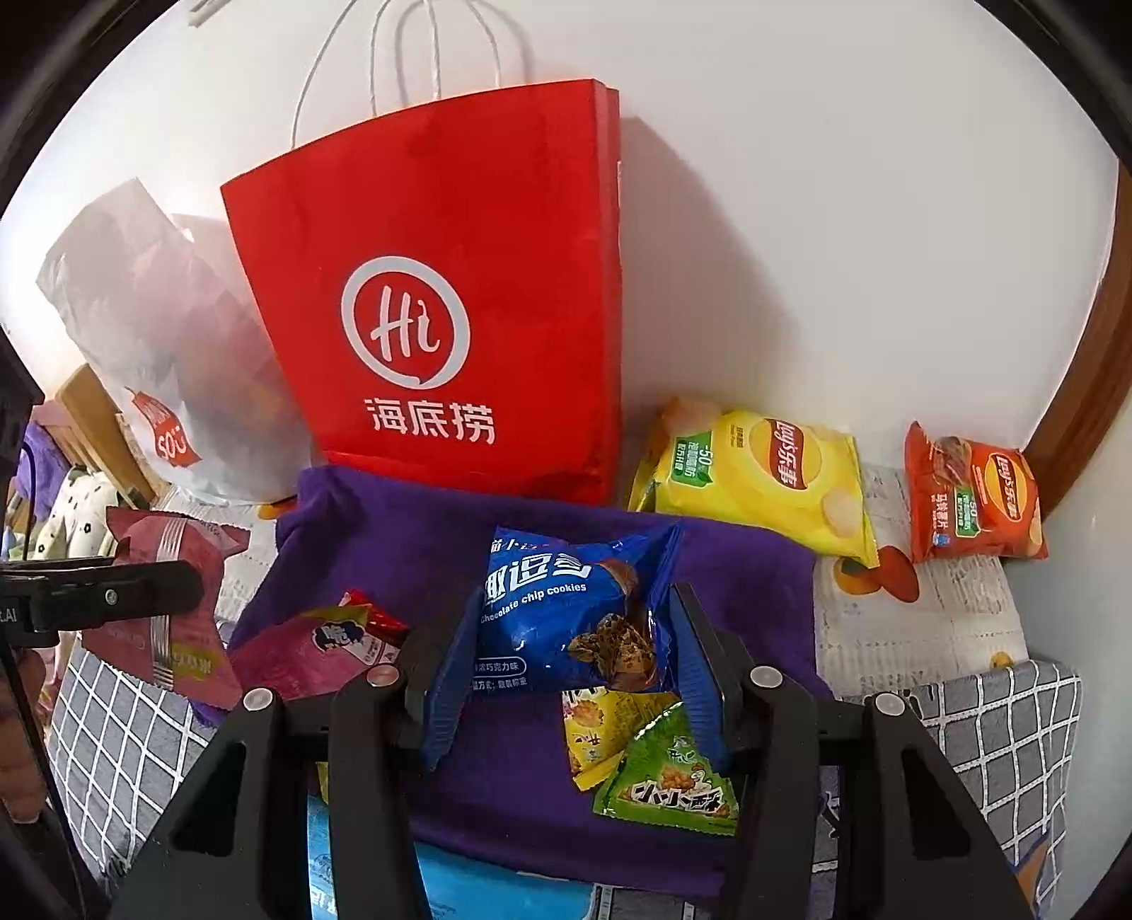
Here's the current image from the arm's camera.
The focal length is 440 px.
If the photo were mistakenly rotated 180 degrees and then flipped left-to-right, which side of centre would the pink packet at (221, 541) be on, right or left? Left
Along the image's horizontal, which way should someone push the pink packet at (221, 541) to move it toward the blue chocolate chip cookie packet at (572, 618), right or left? Right
